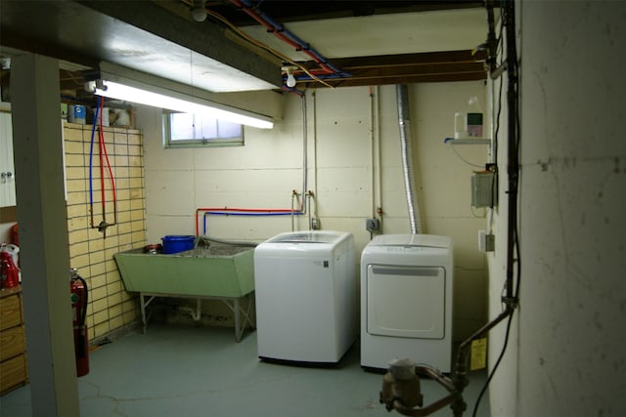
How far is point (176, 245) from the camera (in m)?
5.055
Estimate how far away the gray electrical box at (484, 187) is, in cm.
232.2
